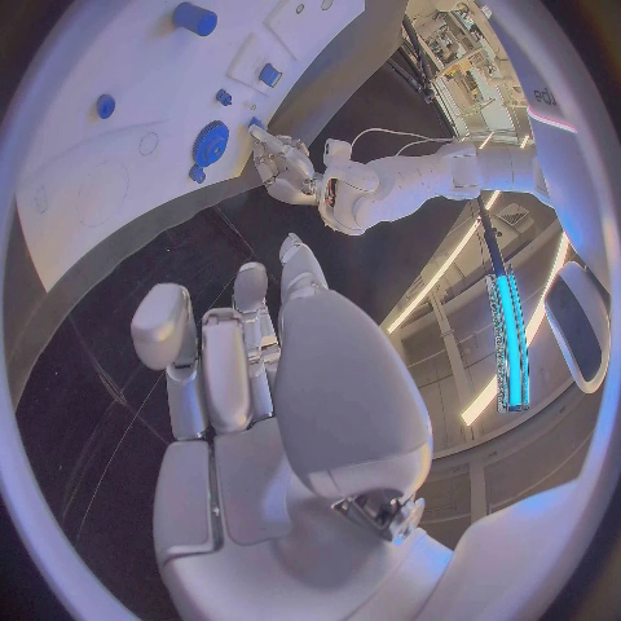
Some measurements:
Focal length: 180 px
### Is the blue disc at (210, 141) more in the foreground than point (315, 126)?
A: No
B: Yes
B

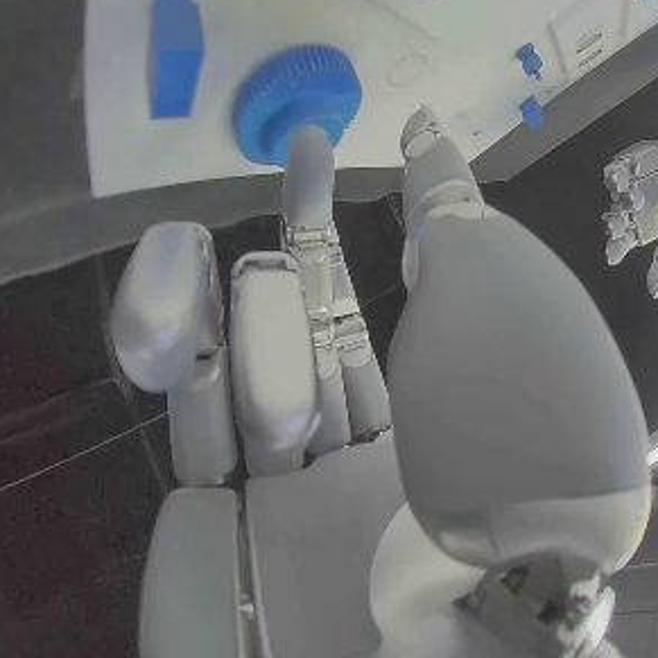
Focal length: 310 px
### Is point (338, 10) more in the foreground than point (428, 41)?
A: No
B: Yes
B

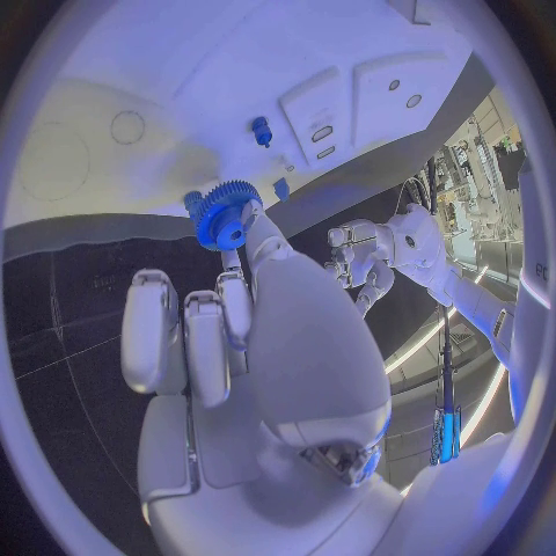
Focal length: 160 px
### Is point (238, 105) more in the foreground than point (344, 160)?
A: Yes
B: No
A

